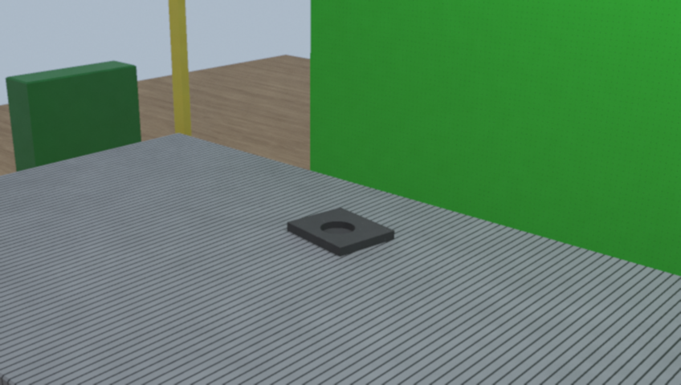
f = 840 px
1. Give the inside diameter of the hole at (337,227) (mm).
43 mm
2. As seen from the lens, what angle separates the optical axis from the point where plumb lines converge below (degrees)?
71 degrees
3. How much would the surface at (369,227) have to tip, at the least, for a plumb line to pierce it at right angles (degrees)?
0 degrees
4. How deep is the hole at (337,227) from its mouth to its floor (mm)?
9 mm
